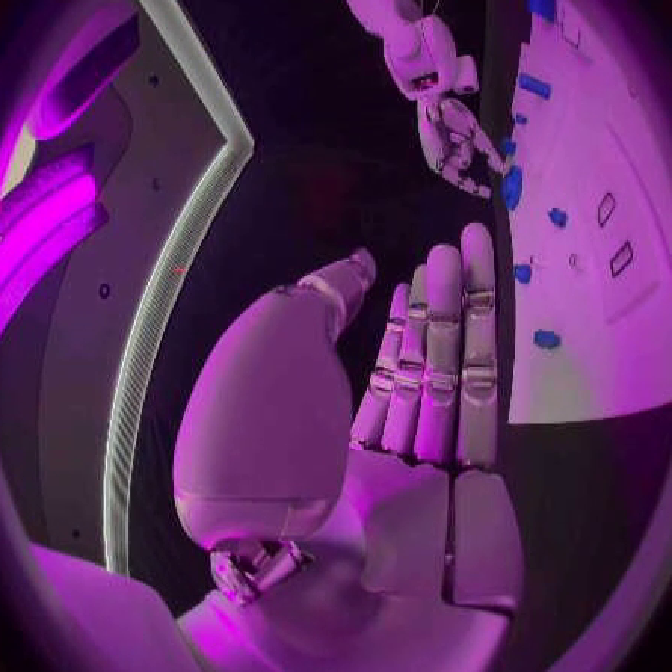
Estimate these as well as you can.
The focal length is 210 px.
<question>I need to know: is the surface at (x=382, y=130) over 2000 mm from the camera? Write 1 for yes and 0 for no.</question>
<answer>0</answer>
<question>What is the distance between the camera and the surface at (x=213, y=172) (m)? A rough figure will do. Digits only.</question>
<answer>1.30</answer>
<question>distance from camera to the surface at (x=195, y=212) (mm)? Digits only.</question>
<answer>1170</answer>
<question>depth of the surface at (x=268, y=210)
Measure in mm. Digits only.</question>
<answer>1106</answer>
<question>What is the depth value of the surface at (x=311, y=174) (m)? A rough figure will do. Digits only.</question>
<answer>1.07</answer>
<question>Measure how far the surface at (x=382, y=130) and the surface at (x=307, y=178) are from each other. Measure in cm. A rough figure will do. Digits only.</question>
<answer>52</answer>
